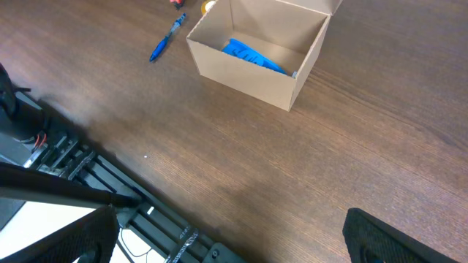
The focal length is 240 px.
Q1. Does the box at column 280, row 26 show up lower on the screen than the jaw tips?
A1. no

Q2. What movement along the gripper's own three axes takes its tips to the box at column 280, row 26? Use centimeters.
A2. right 8.8, up 6.5 and forward 41.5

